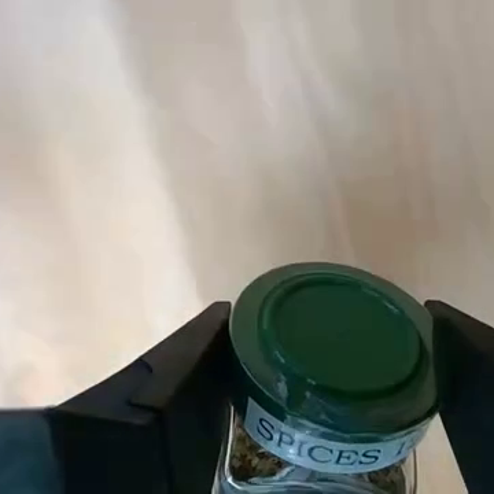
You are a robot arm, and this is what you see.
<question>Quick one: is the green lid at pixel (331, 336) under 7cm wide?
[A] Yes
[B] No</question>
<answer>A</answer>
